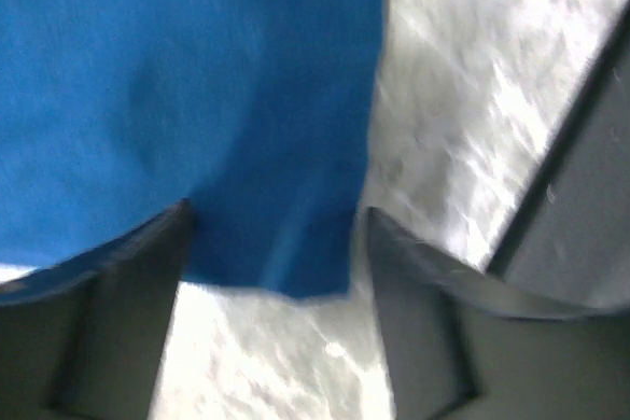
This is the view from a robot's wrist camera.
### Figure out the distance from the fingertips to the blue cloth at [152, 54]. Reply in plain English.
My estimate: 70 mm.

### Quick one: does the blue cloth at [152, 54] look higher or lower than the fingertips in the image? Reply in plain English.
In the image, the blue cloth at [152, 54] appears higher than the fingertips.

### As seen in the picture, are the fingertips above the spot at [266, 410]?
Yes.

